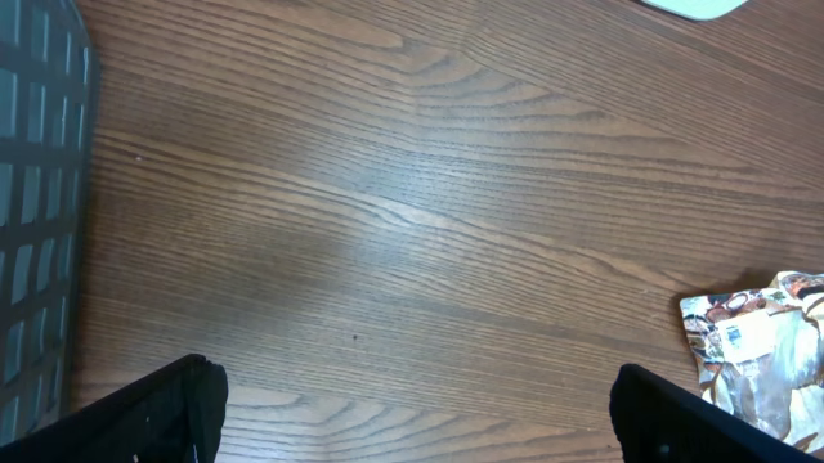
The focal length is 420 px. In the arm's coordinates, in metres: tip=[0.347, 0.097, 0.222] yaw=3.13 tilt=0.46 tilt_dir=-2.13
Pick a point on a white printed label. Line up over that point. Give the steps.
White printed label: at (748, 329)
Spot straight below the gripper: (338, 255)
Gap right in the image ≈ 0.364 m
Gap up in the image ≈ -0.073 m
Image right, in the arm's axes = (cos(yaw), sin(yaw)) = (cos(3.13), sin(3.13)) = (-1.000, 0.012)
Image up, in the arm's axes = (-sin(yaw), cos(yaw)) = (-0.012, -1.000)
Move = gap right * image right + gap up * image up = 0.364 * (-1.000, 0.012) + (-0.073) * (-0.012, -1.000) = (-0.363, 0.077) m
New position = tip + move = (0.347, 0.097) + (-0.363, 0.077) = (-0.016, 0.174) m
Length of the move = sqrt((-0.363)^2 + 0.077^2) = 0.371 m
Lined up to begin with (within 0.02 m)? 0.371 >= 0.02, so no
